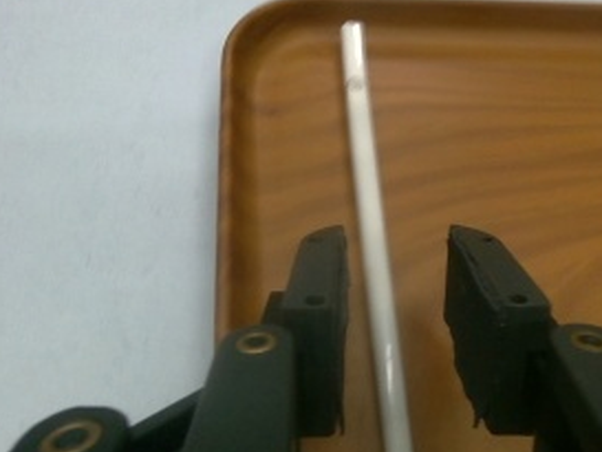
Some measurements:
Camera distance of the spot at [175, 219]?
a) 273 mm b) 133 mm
b
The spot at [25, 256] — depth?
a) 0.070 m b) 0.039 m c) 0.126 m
c
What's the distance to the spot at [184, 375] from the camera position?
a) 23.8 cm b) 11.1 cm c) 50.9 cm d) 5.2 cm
b
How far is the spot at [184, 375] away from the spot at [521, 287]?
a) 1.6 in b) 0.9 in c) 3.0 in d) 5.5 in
c
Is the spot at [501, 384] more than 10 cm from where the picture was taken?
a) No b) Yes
a
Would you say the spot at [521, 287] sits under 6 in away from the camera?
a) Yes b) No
a
